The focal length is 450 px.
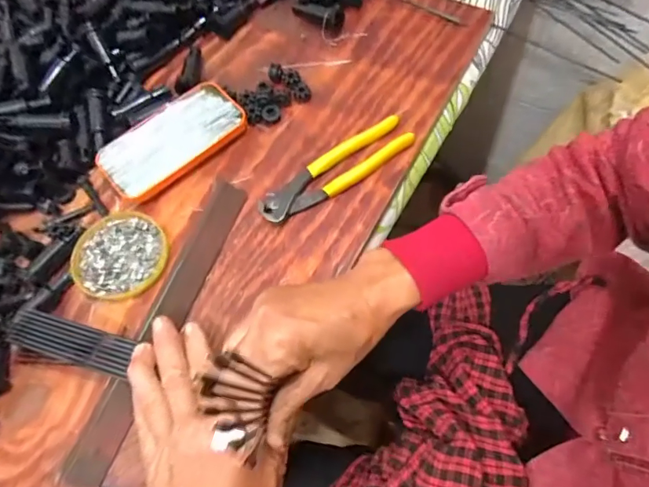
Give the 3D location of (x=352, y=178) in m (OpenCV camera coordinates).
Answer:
(0.028, -0.062, 0.433)

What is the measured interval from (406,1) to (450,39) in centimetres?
7.6

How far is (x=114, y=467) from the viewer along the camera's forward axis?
0.355m

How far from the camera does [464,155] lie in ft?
3.665

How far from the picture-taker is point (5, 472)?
0.369 m

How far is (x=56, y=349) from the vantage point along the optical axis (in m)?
0.375

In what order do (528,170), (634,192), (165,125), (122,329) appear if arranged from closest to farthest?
(634,192) → (528,170) → (122,329) → (165,125)

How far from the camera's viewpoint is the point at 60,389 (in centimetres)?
39.1

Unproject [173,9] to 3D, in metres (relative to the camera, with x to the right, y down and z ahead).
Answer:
(-0.170, -0.265, 0.524)

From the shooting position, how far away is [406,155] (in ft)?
1.447

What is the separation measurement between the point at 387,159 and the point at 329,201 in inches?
2.78

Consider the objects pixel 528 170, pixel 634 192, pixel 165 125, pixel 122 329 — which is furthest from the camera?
pixel 165 125

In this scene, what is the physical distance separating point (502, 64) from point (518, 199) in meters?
0.702

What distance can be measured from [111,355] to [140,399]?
51mm

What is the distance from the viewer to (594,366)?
1.260 ft

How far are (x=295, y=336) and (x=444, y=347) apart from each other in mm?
272

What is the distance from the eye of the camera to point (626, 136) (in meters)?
0.295

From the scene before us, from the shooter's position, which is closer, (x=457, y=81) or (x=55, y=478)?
(x=55, y=478)

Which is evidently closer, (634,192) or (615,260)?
(634,192)

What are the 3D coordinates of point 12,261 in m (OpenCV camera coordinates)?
(-0.291, 0.017, 0.445)

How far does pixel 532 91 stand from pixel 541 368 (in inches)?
27.14

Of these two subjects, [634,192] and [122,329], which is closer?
[634,192]

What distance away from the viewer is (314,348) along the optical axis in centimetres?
29.0
